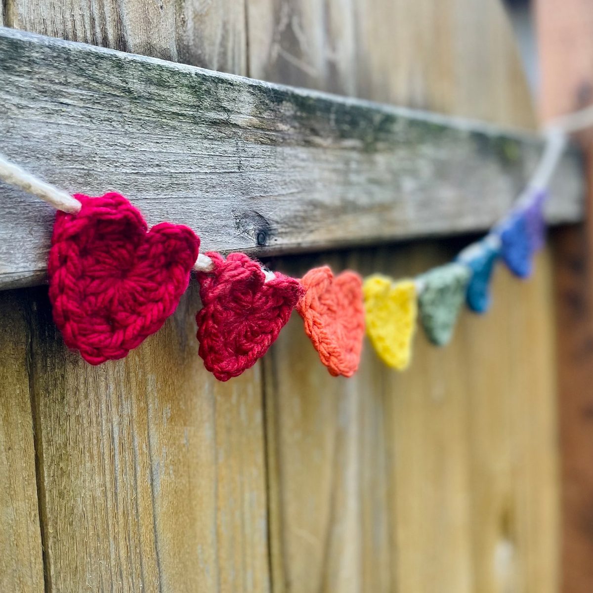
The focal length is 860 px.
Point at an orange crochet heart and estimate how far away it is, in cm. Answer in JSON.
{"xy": [334, 317], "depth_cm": 44.2}
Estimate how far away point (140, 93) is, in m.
0.38
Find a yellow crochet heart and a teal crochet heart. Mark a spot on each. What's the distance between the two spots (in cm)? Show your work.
Yellow crochet heart: pixel (391, 317), depth ~ 48.9 cm
Teal crochet heart: pixel (442, 300), depth ~ 52.8 cm
Gap across the image ~ 3.7 cm
Depth gap = 52.8 - 48.9 = 3.9 cm
Total distance = sqrt(gap across the image**2 + depth gap**2) = sqrt(3.7**2 + 3.9**2) = 5.4 cm
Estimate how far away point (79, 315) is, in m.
0.36
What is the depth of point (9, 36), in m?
0.34
